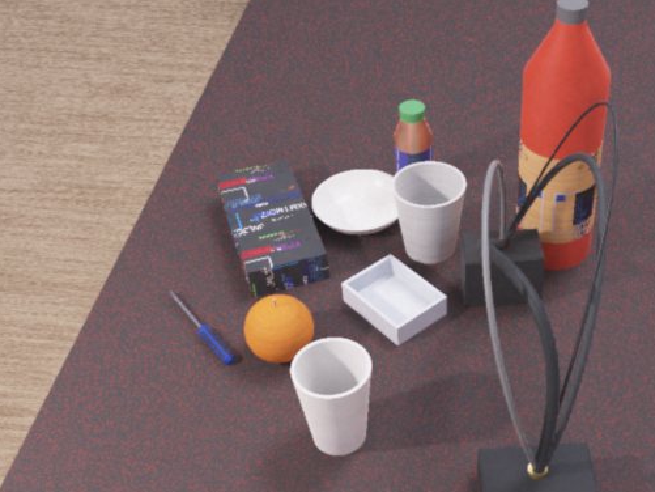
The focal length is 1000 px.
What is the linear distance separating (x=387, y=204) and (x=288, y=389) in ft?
1.003

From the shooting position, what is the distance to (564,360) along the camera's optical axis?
1025mm

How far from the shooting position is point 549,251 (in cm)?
111.3

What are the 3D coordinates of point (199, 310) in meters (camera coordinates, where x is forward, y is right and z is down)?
(1.131, -0.143, 0.073)

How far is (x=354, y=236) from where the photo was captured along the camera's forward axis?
3.949 feet

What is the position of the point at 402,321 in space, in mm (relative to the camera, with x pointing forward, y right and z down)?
(1085, 81, 82)

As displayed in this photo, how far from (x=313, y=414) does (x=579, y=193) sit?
381mm

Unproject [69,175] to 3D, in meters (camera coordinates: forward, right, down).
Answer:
(2.667, -0.670, -0.182)

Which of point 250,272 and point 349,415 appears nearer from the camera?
point 349,415

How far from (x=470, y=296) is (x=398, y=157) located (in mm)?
219

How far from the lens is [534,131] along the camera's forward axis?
1025 mm

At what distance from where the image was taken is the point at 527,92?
1009mm

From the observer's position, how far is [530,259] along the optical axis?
3.435 ft

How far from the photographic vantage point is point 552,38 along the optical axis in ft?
3.199

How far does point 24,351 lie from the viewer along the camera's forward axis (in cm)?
219.7

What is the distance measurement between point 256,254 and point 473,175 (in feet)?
1.038

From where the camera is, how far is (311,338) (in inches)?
41.23

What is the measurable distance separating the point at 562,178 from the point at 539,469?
32.4 cm

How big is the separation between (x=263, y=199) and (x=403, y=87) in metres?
0.345
